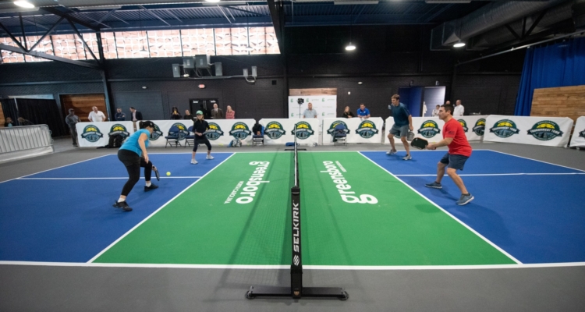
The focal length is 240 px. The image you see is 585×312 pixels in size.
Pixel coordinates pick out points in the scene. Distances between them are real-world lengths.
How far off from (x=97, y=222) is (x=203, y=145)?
8.77 meters

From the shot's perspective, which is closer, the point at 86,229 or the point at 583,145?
the point at 86,229

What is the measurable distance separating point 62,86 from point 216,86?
1165 centimetres

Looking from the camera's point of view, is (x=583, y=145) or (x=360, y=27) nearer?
(x=583, y=145)

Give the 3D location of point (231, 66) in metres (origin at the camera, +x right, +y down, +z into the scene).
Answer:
(-4.43, -6.46, 17.25)

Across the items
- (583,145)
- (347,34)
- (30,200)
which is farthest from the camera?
(347,34)

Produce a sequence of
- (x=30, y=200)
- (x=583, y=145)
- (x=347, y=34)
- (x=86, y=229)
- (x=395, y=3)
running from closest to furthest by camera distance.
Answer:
(x=86, y=229) < (x=30, y=200) < (x=583, y=145) < (x=395, y=3) < (x=347, y=34)

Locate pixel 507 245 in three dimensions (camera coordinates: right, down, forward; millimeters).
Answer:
(2944, 1223, 3266)

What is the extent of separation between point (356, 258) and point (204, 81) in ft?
57.8

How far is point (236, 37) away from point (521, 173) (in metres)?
16.9

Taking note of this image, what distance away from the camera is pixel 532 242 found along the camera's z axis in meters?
3.32

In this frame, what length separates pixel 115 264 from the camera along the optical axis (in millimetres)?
2977

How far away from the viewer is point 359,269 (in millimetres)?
2818

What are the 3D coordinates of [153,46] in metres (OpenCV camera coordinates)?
(-10.00, -7.87, 17.12)

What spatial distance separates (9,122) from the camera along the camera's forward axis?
13.3 meters

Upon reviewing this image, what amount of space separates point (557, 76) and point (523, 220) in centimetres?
1392

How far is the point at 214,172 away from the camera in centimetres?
712

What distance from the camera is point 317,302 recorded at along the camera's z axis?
239 centimetres

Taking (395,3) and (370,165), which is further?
(395,3)

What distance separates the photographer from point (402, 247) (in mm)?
3250

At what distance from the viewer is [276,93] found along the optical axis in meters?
17.8

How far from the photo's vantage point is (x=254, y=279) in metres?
2.69

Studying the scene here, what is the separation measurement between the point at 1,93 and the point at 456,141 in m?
29.1
